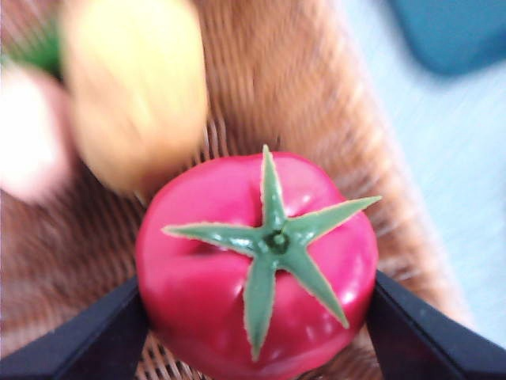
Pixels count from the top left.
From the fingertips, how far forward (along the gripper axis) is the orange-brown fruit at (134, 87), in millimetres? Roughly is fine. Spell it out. forty-one millimetres
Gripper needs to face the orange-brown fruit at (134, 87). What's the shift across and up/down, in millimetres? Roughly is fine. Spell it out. forty-nine millimetres to the left, fifty-nine millimetres up
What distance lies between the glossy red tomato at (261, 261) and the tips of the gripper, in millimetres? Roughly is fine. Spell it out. nineteen millimetres
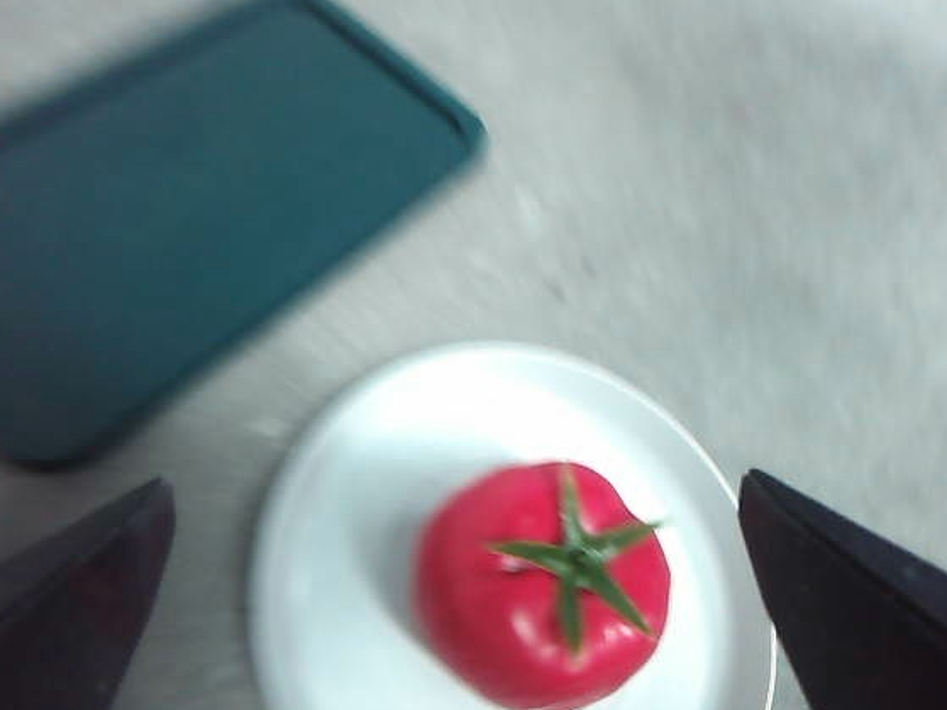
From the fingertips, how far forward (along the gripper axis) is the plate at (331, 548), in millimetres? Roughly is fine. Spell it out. one hundred twenty-eight millimetres
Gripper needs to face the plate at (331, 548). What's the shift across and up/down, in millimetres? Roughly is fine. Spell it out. forty-eight millimetres to the left, one hundred nine millimetres down
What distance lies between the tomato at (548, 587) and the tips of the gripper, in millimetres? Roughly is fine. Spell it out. one hundred twenty-five millimetres
